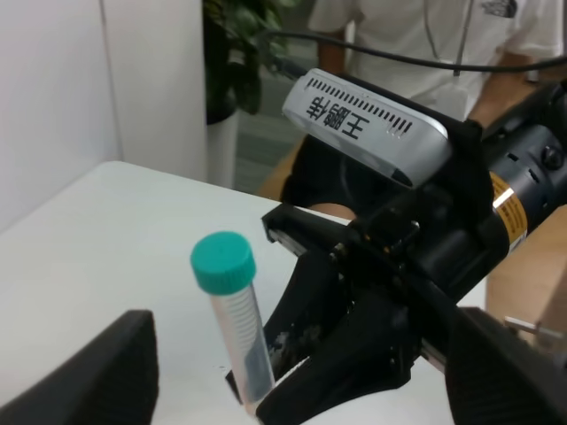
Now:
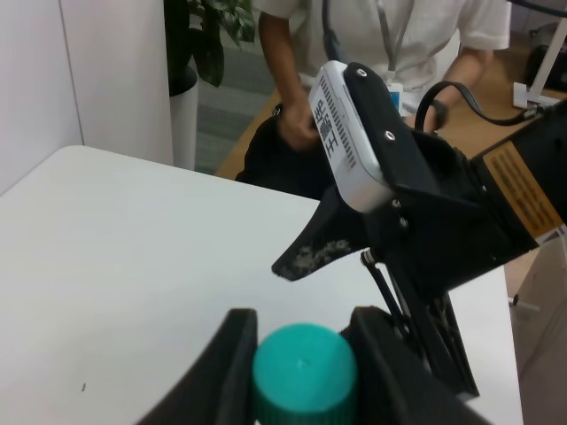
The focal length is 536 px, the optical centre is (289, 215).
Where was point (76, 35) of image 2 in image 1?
[119, 68]
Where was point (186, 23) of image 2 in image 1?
[225, 57]
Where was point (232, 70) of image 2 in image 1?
[275, 101]
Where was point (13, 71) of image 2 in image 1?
[64, 97]
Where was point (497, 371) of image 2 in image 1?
hidden
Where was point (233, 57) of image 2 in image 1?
[276, 89]
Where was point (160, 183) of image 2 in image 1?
[183, 194]
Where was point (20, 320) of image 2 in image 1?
[57, 297]
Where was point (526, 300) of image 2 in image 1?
[549, 327]
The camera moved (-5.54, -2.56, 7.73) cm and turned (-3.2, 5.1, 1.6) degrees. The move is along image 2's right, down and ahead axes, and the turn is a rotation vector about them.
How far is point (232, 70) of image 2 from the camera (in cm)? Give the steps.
In image 1: (275, 101)
Lens distortion: small
With the camera's turn undone = (275, 101) rotated by (3.2, -5.1, -1.6) degrees = (223, 70)
Shift in x = 223 − 232 = -9 px, too small to triangulate
Estimated depth ≈ 252.5 cm
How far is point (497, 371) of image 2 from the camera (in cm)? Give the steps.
In image 1: hidden, so can't triangulate
Estimated depth ≈ 44.2 cm
